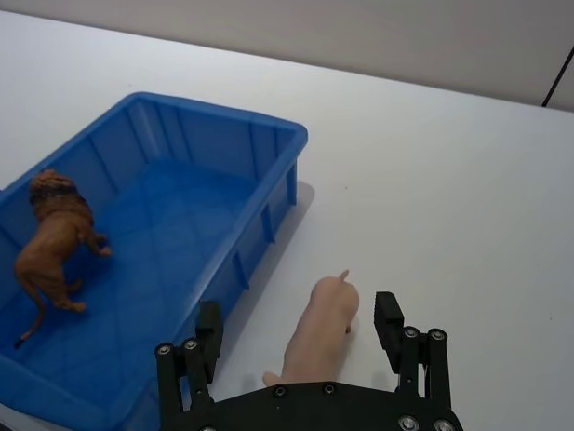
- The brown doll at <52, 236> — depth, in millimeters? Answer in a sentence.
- The depth of the brown doll at <52, 236> is 249 mm.
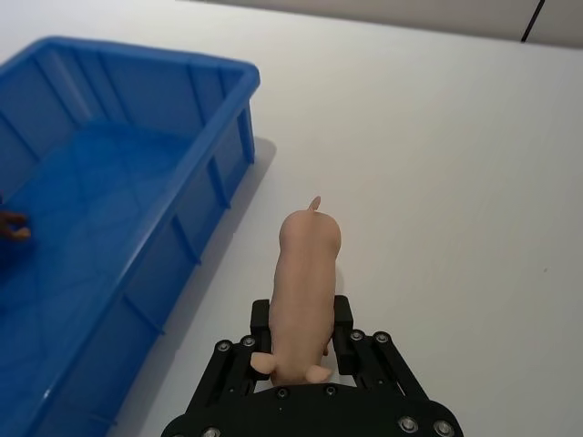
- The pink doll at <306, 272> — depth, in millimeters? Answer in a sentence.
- The depth of the pink doll at <306, 272> is 159 mm.
